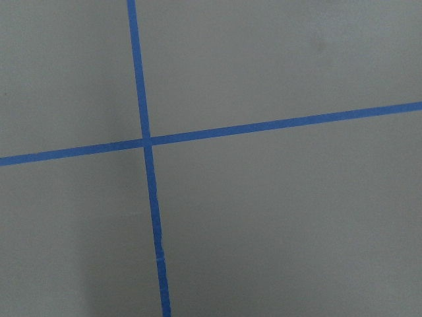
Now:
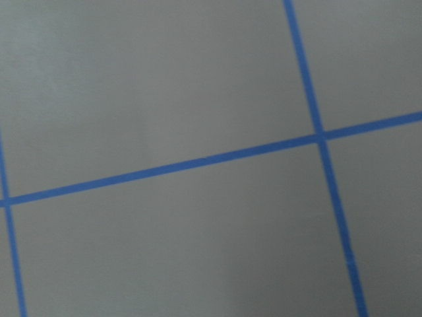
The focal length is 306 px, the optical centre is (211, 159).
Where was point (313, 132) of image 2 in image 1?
[141, 137]
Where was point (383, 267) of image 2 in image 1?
[188, 265]
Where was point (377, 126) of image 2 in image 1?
[197, 137]
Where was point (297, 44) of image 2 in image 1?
[136, 54]
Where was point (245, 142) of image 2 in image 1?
[78, 140]
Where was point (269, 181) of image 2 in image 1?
[95, 179]
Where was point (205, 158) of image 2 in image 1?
[37, 151]
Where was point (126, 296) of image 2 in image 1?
out of view
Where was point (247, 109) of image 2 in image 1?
[83, 108]
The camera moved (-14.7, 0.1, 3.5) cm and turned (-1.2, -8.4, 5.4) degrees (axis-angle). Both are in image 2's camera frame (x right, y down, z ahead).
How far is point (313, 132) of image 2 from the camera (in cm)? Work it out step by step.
Match in image 1: (141, 137)
Lens distortion: small
With the camera's turn undone = (141, 137) rotated by (1.2, 8.4, -5.4) degrees = (185, 136)
Parallax in x = 185 - 313 = -128 px
Pixels from centre = 185 - 211 = -26 px
Depth = (focal length · move right - pixels from centre · move ahead) / parallax = (306 · (-14.7) - (-26) · 3.5) / (-128) = (-4498.2 - (-91)) / (-128) = -4407.2 / (-128) = 34.4 cm
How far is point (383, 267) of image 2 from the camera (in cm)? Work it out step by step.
Match in image 1: (188, 265)
Lens distortion: small
With the camera's turn undone = (188, 265) rotated by (1.2, 8.4, -5.4) degrees = (243, 258)
Parallax in x = 243 - 383 = -140 px
Pixels from centre = 243 - 211 = 32 px
Depth = (focal length · move right - pixels from centre · move ahead) / parallax = (306 · (-14.7) - 32 · 3.5) / (-140) = (-4498.2 - 112) / (-140) = -4610.2 / (-140) = 32.9 cm
